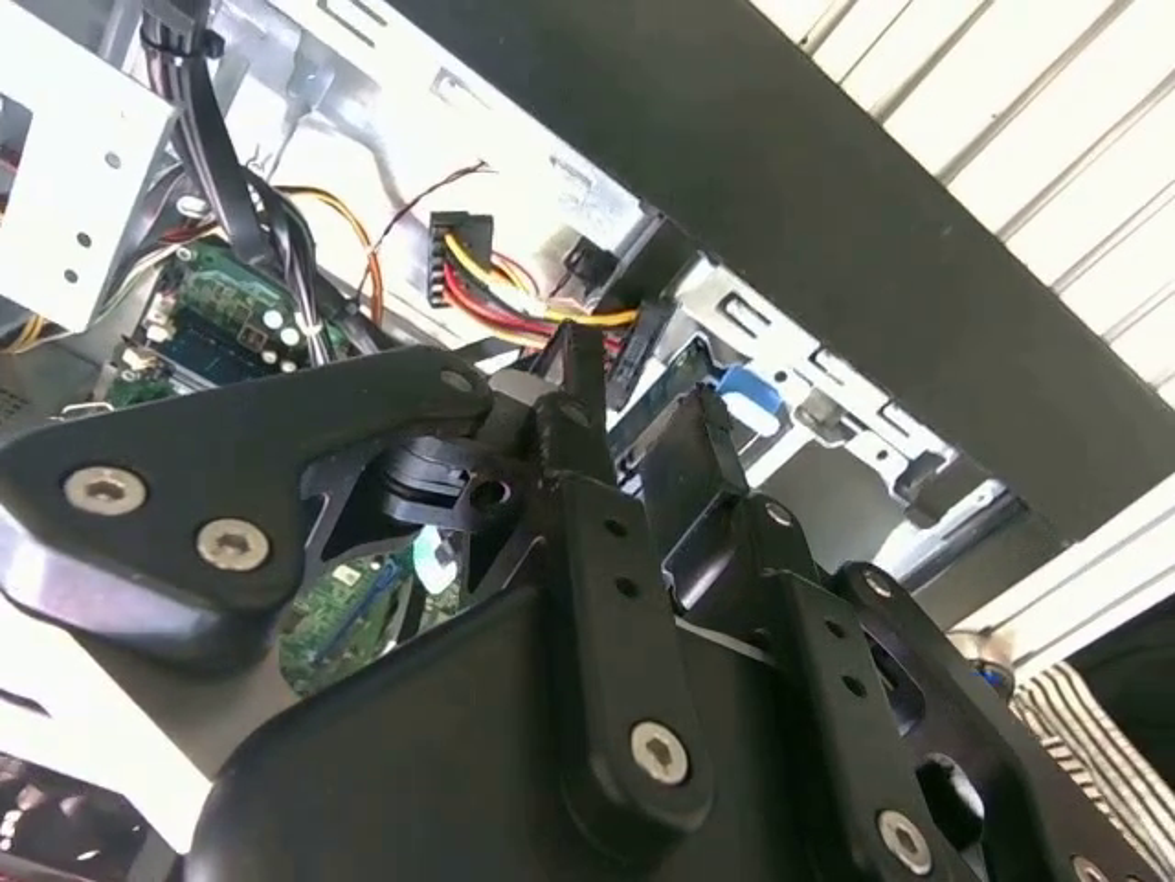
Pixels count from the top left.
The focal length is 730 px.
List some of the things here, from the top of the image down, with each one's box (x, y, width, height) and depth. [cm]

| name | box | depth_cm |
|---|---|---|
| black cable bundle | [141, 0, 193, 366] | 19.7 |
| green circuit board | [169, 243, 176, 121] | 31.4 |
| green circuit board | [103, 371, 75, 39] | 34.0 |
| green circuit board | [279, 557, 127, 138] | 42.7 |
| striped cloth | [1012, 663, 163, 217] | 69.6 |

